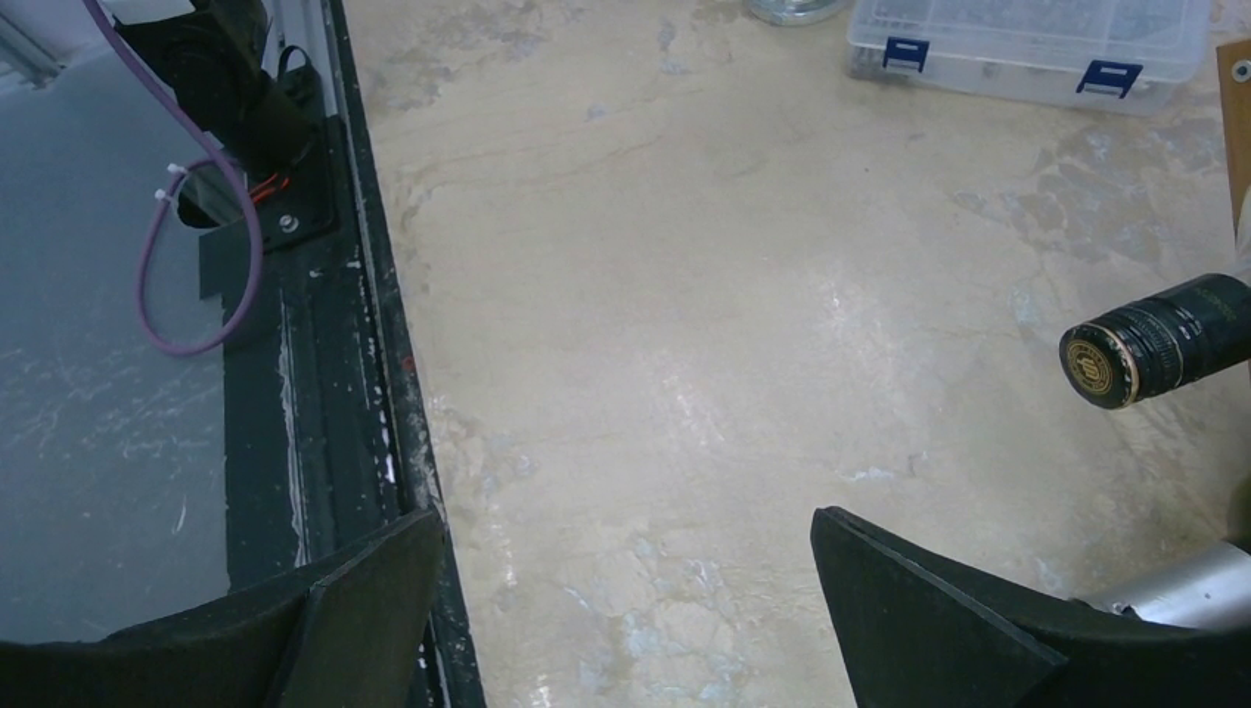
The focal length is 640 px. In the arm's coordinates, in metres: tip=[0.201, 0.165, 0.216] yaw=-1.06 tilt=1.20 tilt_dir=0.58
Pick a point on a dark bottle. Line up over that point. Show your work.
Dark bottle: pixel (1170, 338)
Spot straight below the gripper: (704, 606)
Offset right in the image ≈ 0.156 m
Offset up in the image ≈ 0.055 m
Image right, in the arm's axes = (cos(yaw), sin(yaw)) = (cos(-1.06), sin(-1.06)) = (0.489, -0.872)
Image up, in the arm's axes = (-sin(yaw), cos(yaw)) = (0.872, 0.489)
Move = offset right × image right + offset up × image up = 0.156 × (0.489, -0.872) + 0.055 × (0.872, 0.489) = (0.124, -0.109) m
New position = tip + move = (0.201, 0.165) + (0.124, -0.109) = (0.325, 0.056) m
Distance to move = √(0.124² + (-0.109)²) = 0.165 m
Lined up already (within 0.02 m)? 0.165 ≥ 0.02, so no
